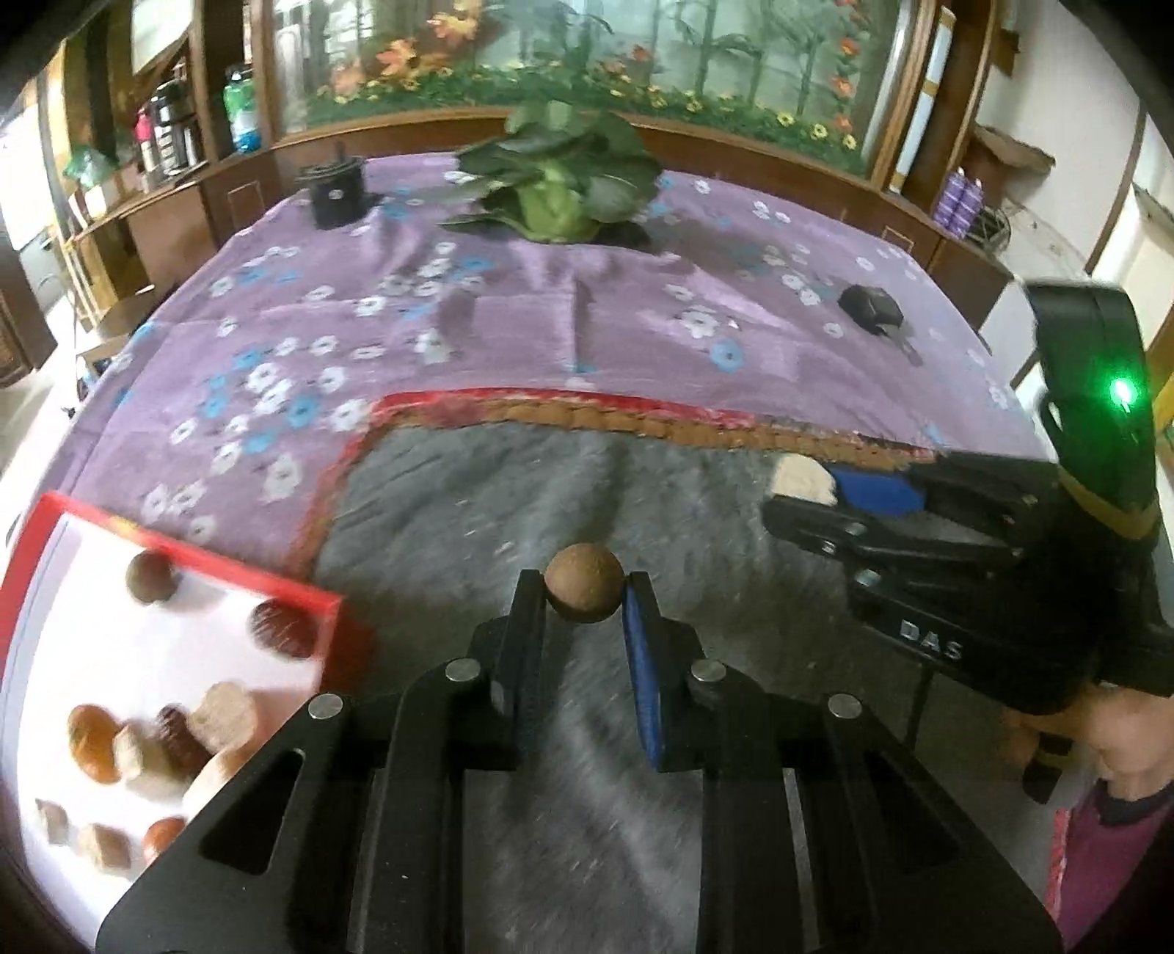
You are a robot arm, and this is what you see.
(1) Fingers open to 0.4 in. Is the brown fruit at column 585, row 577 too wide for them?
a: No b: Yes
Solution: b
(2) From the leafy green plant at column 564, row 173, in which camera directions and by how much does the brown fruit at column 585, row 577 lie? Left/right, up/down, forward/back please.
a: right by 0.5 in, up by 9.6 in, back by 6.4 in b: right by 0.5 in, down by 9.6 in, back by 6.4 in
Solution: b
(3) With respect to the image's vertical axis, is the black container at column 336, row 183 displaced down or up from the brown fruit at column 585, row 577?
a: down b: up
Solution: b
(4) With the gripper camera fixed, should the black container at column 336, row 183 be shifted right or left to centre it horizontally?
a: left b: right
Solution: b
